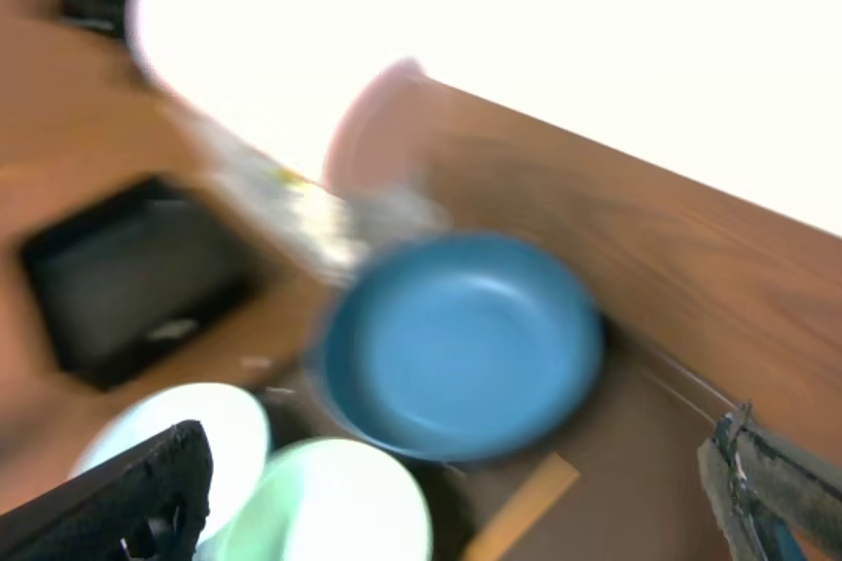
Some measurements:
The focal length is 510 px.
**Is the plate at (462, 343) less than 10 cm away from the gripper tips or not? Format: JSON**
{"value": false}

